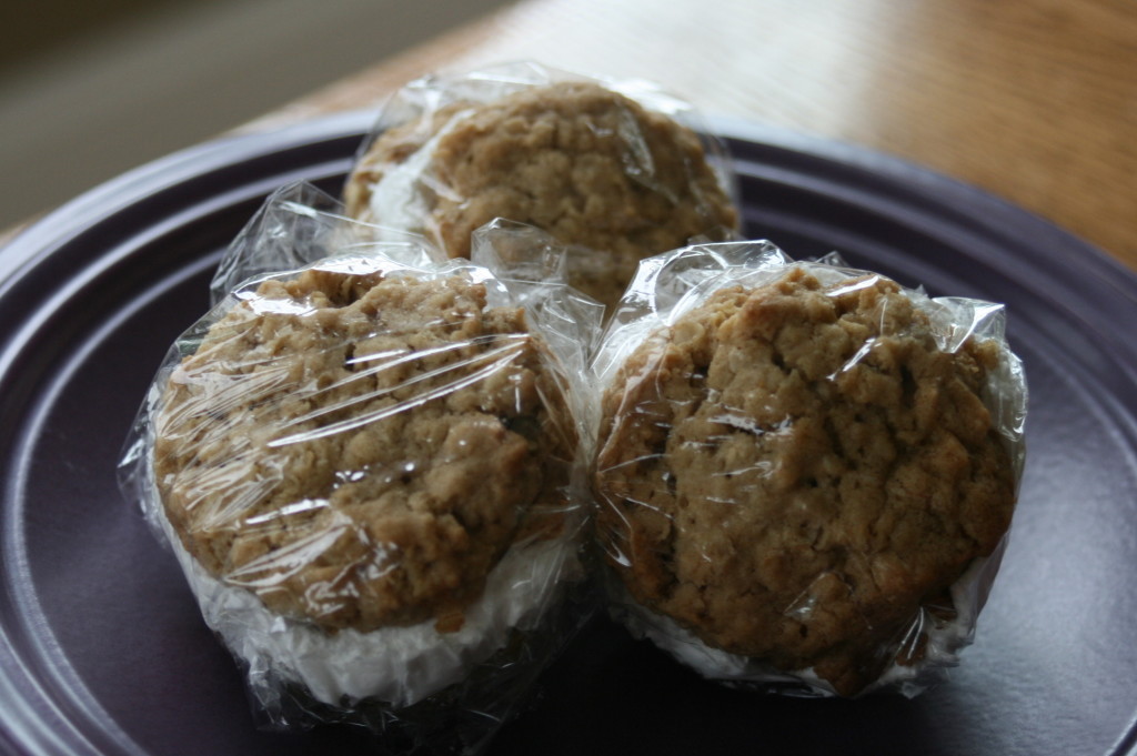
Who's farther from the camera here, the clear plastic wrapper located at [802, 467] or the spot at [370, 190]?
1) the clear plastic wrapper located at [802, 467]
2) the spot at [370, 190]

2

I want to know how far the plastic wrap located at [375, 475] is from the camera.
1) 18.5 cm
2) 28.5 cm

2

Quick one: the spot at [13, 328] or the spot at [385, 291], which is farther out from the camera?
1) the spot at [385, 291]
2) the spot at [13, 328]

2

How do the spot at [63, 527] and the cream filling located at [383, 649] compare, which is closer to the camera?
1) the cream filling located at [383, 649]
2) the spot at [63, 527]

1

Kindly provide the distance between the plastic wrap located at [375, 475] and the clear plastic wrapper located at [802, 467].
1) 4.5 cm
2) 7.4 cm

2

